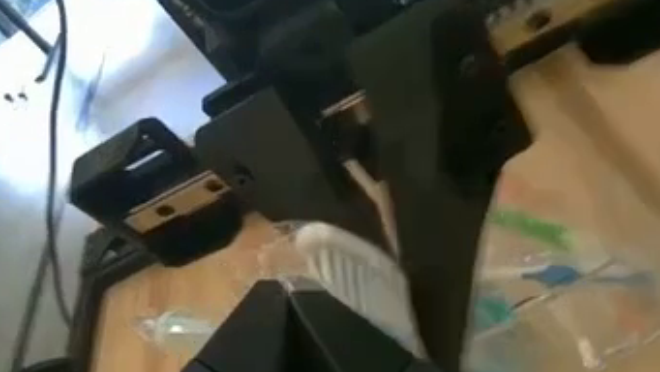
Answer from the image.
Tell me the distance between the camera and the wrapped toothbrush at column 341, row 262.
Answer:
112 millimeters
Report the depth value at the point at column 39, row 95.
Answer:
3935 millimeters
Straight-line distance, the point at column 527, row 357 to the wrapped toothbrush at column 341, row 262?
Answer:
303 millimeters
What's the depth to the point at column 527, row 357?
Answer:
381 millimeters
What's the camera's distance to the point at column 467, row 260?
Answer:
139 millimeters
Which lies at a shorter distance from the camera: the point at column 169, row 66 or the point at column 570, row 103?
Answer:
The point at column 570, row 103
